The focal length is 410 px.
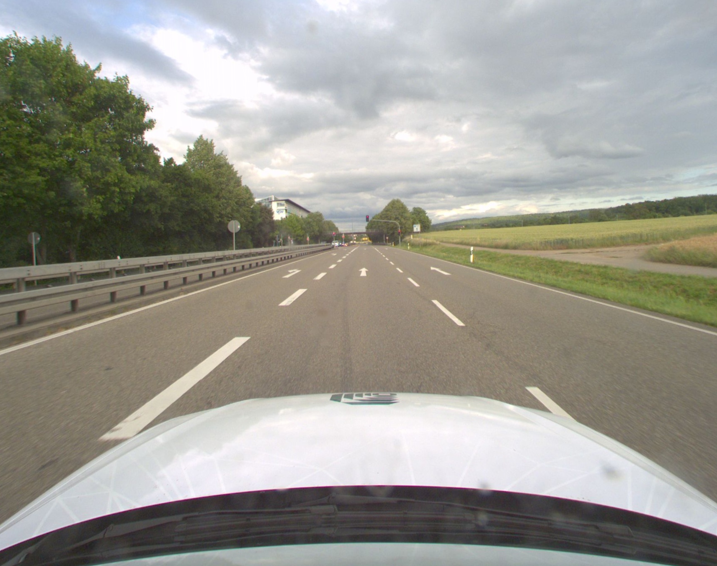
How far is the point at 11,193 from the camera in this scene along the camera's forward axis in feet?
61.2

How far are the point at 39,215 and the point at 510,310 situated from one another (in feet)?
88.6

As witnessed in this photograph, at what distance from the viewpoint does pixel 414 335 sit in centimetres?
643

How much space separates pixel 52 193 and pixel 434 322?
86.9 feet

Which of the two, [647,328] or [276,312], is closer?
[647,328]

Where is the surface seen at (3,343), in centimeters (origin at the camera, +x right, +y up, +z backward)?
(-534, -88, -623)

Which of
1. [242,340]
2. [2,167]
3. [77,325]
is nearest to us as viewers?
[242,340]

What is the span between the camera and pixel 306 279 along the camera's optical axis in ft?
53.3

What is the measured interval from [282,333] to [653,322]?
629 centimetres

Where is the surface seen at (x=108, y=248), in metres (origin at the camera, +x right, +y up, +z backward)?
(-17.70, 2.46, -28.60)

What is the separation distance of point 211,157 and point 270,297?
40.6 meters

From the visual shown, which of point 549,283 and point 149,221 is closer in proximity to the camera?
point 549,283

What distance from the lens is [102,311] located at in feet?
28.3

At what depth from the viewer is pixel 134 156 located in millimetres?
26730

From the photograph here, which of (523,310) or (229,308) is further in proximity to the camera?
(229,308)

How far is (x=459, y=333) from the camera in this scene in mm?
6536

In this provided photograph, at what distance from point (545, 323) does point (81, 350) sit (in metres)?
7.33

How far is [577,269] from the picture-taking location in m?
18.9

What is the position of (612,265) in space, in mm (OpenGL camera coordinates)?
(11191, 786, -17924)

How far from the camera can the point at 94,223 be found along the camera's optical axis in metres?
25.1

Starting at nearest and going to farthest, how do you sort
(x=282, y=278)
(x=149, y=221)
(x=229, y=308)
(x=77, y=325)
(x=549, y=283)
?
(x=77, y=325)
(x=229, y=308)
(x=549, y=283)
(x=282, y=278)
(x=149, y=221)

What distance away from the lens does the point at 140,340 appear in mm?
6460

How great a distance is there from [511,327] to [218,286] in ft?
33.0
